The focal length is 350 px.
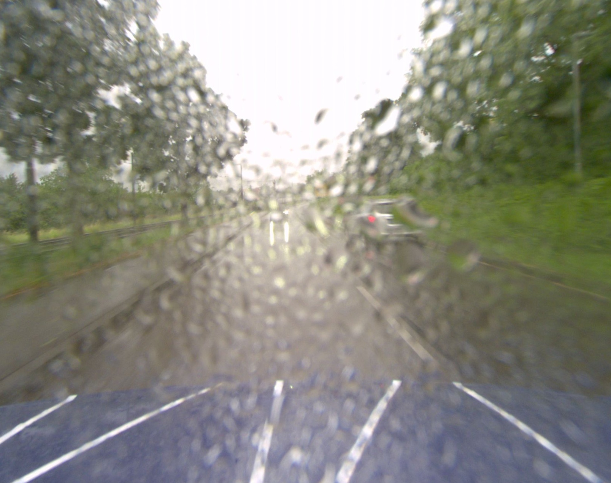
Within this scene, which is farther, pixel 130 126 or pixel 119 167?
pixel 119 167

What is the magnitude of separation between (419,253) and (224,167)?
1272 centimetres

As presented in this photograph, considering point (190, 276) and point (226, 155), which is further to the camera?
point (226, 155)

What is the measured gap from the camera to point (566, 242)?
850 centimetres

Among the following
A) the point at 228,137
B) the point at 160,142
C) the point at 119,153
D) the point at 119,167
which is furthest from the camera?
the point at 228,137

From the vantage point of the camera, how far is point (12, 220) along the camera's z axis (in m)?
40.2

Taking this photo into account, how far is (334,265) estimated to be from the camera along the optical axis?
29.8ft

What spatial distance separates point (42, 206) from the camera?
146 ft

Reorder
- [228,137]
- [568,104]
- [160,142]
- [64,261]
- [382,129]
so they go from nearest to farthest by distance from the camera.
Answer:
[64,261] → [160,142] → [228,137] → [568,104] → [382,129]

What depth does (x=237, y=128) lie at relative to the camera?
18.3 meters

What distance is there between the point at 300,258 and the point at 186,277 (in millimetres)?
3753

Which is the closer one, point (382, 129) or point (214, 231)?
point (214, 231)

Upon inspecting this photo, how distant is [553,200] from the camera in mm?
10556

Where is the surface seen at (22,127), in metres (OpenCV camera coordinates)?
(-7.13, -2.85, 7.95)

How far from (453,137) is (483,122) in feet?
9.55

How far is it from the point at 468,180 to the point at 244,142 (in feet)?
50.8

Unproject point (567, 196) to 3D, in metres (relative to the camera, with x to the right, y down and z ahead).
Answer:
(7.42, -1.33, 10.39)

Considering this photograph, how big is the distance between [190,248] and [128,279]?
15.7ft

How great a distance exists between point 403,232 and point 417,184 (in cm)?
2622

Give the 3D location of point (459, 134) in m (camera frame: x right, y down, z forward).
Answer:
(8.74, -6.14, 19.99)

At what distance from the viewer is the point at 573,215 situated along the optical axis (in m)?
8.72

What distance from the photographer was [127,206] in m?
61.2

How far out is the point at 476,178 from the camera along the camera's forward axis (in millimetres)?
23179
